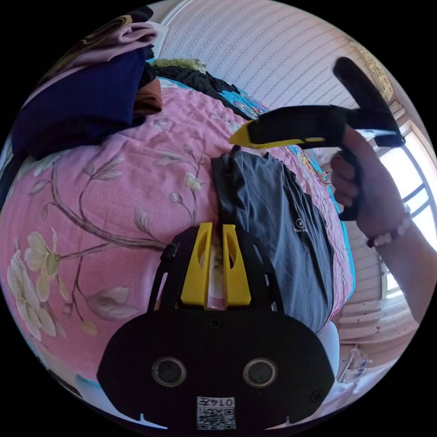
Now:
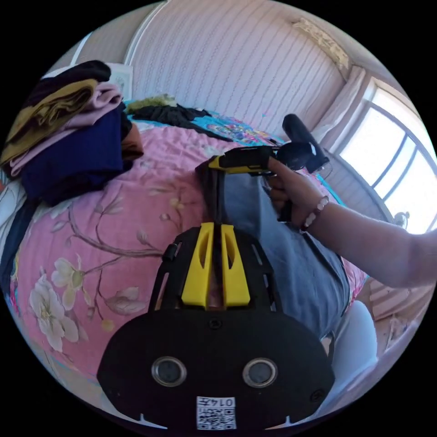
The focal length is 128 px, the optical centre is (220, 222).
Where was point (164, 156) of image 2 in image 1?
[185, 119]
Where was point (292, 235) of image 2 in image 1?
[301, 246]
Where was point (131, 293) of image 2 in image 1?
[119, 294]
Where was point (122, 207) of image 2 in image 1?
[119, 172]
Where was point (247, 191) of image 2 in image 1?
[269, 187]
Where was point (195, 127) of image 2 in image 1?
[221, 99]
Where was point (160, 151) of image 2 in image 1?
[181, 112]
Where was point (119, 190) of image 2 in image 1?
[120, 149]
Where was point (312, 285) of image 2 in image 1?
[306, 301]
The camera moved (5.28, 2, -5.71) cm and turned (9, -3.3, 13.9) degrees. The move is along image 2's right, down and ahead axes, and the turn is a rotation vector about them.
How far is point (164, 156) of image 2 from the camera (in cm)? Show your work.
Match in image 1: (185, 119)
Lens distortion: too large to triangulate
Estimated depth: about 40.0 cm
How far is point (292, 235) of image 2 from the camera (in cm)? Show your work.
Match in image 1: (301, 246)
Lens distortion: too large to triangulate
Estimated depth: about 38.3 cm
